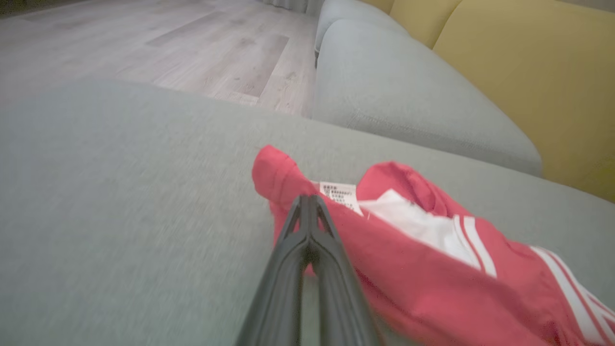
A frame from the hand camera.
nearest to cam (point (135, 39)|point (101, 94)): Point (101, 94).
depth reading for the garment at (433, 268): 14.2 centimeters.
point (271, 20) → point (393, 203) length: 265.9 centimeters.
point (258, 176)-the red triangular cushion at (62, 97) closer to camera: Not in frame.
